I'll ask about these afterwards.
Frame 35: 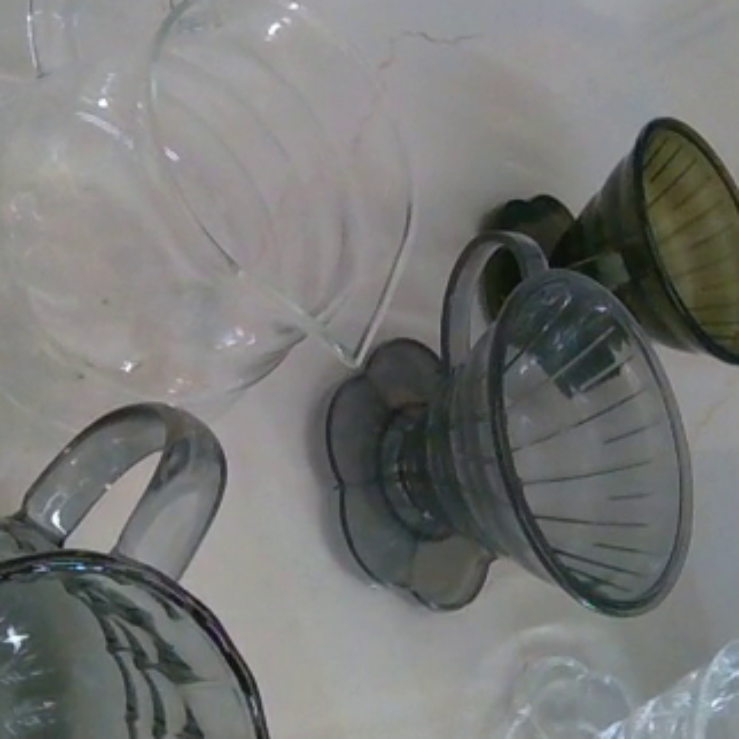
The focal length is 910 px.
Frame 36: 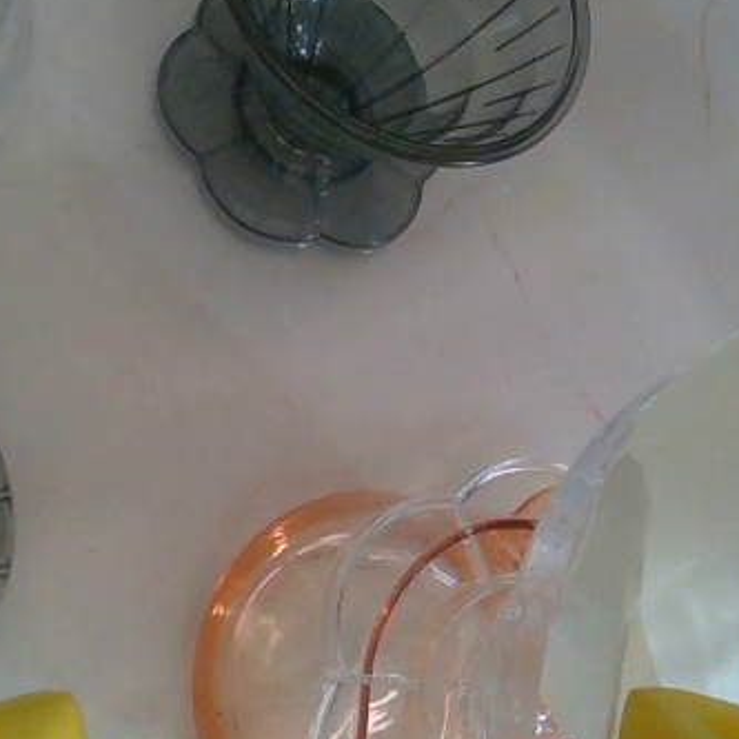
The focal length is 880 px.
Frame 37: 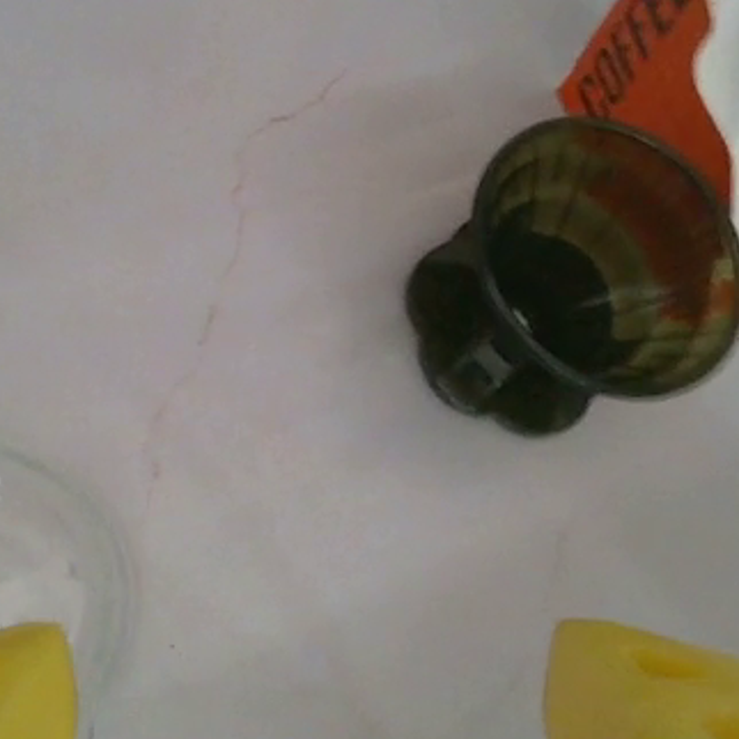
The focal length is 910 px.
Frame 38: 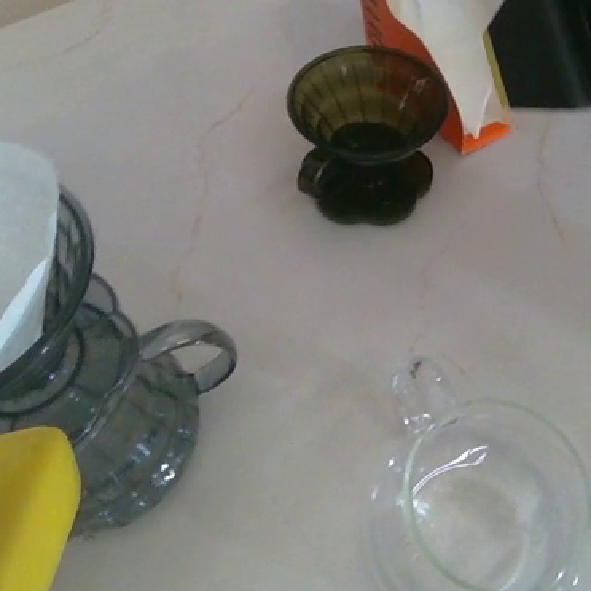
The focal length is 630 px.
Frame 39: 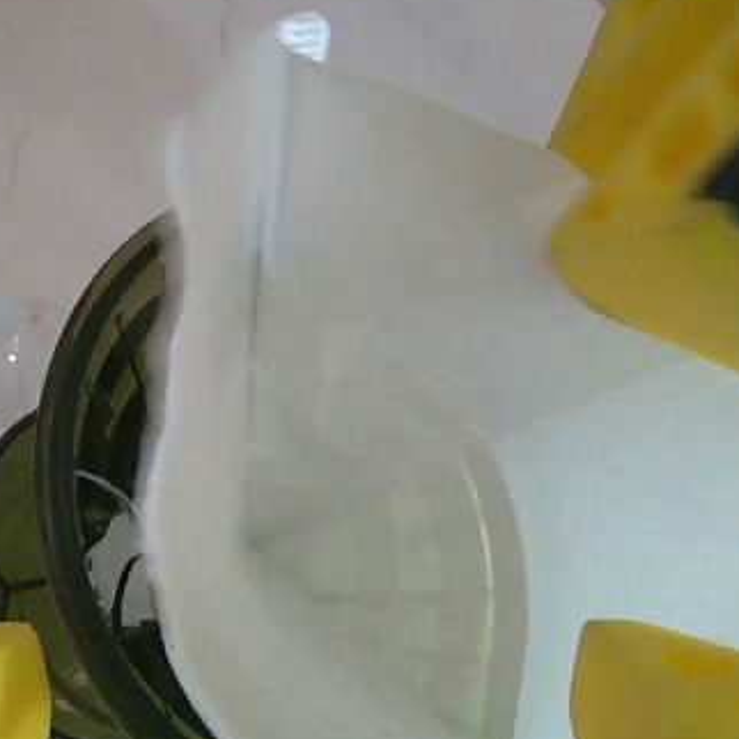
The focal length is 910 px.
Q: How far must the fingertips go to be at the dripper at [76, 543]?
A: 1.6 inches.
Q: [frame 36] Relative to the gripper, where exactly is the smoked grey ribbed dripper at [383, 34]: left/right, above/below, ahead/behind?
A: 0.4 inches to the right, 2.4 inches up, 8.8 inches forward.
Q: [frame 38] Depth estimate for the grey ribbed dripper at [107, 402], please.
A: 10.8 inches.
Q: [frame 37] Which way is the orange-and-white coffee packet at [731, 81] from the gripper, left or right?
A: Right.
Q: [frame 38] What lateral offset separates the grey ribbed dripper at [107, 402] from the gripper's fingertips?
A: 4.8 inches to the left.
